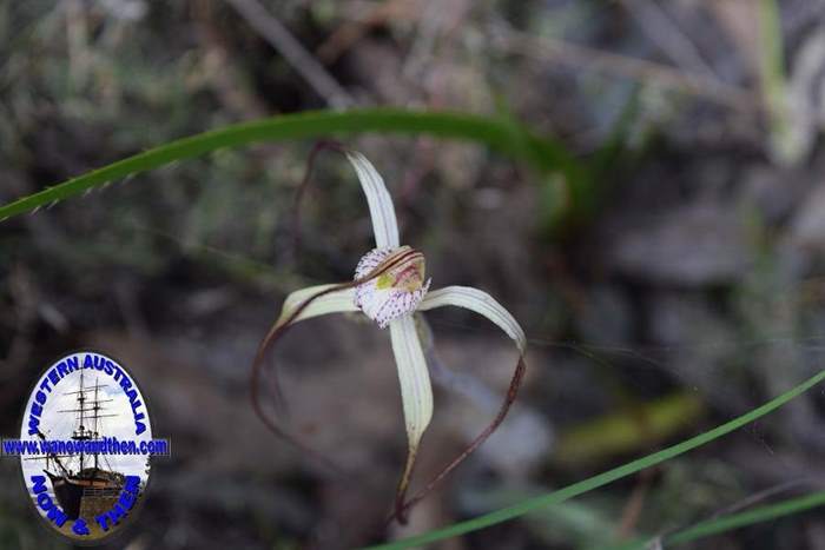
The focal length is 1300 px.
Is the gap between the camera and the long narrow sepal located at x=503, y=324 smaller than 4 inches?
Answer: no
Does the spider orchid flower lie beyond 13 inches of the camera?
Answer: no
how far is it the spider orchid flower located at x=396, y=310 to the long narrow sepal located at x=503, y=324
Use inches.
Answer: 0.7 inches
